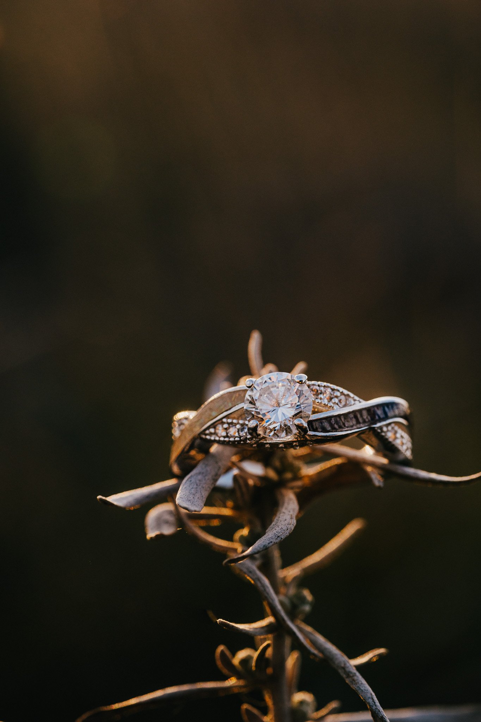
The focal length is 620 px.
<question>From the engagement ring at pixel (291, 417), how far is point (293, 430) (cm)? Just the number.</question>
<answer>0.1</answer>
<question>From the diamond solitaire at pixel (277, 404), how far is point (277, 385) (cm)? Just the number.</question>
<answer>0.2</answer>
<question>From point (280, 392), how far is point (272, 410) (cm)? Just the number.</question>
<answer>0.2</answer>
<question>Find the distance between the engagement ring and the camera. (in cm) Just the number.</question>
<answer>4.9</answer>
<question>Checking: how far is the diamond solitaire from my camera right now (cm)? Just the number.</question>
<answer>4.9</answer>
